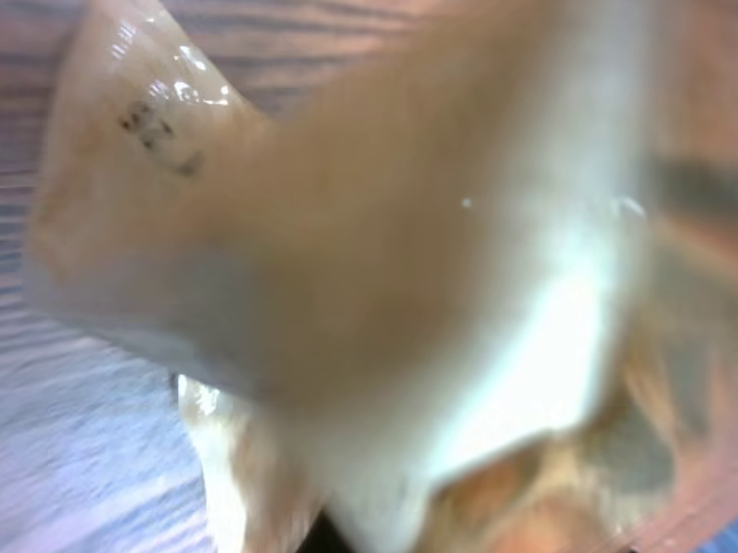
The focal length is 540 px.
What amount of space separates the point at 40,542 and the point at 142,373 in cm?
5.7

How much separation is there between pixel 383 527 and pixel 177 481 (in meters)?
0.131

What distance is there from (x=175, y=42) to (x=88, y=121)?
1.10 inches

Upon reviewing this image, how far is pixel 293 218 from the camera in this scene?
0.517 ft

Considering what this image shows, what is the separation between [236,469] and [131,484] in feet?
0.101

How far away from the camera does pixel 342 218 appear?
0.164 metres

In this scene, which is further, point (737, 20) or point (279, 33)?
point (737, 20)

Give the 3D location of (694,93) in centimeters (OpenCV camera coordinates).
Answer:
(15.2, -8.6, 23.7)

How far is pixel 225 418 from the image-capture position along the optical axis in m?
0.171

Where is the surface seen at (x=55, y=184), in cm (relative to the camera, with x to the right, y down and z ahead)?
(-7.4, -2.2, 13.3)

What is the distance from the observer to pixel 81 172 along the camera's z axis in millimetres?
134

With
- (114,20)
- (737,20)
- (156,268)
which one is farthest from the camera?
(737,20)

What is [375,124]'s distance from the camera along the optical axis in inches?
6.35

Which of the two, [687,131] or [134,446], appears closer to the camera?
[134,446]

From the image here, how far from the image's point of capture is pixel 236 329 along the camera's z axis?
6.41 inches

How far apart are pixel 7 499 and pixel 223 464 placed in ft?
0.185

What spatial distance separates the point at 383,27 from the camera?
6.19 inches

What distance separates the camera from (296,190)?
15.6 cm

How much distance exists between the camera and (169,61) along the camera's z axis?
13.4 cm

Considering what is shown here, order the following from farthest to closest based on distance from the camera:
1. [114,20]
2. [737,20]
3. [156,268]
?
1. [737,20]
2. [156,268]
3. [114,20]

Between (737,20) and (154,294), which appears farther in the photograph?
(737,20)

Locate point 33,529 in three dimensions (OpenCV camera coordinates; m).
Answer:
(-0.094, 0.071, 0.158)

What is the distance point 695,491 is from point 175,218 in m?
0.412
